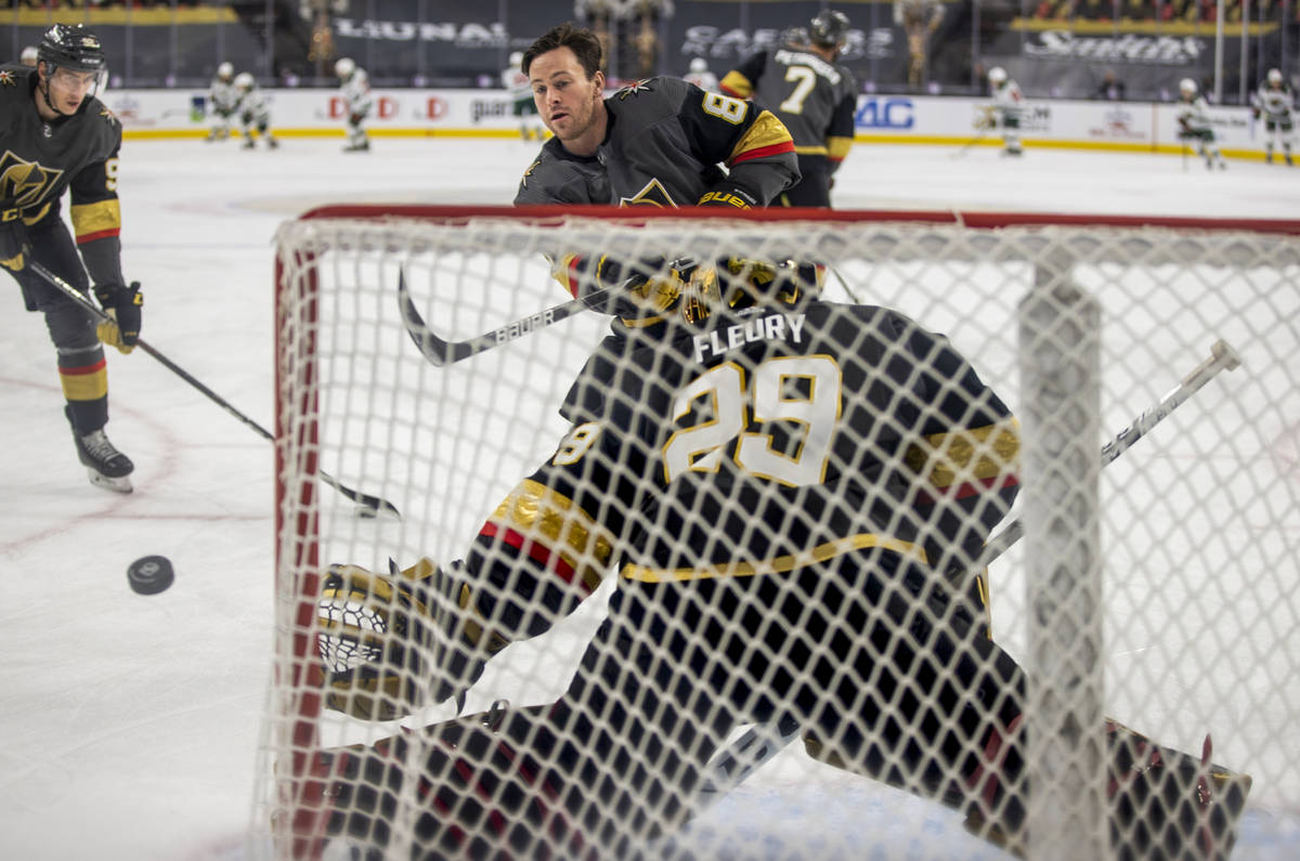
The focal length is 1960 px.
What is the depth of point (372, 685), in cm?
381.5
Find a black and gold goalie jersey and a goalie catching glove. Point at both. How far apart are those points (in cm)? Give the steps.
Black and gold goalie jersey: pixel (752, 466), depth ≈ 358.9 cm
Goalie catching glove: pixel (399, 639), depth ≈ 370.7 cm
Difference in the image plane ≈ 73.8 cm
Depth difference = 370.7 - 358.9 = 11.8 cm
Distance = √(difference in the image plane² + depth difference²) = √(73.8² + 11.8²) = 74.7 cm
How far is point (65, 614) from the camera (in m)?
5.222
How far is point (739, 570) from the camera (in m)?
3.577
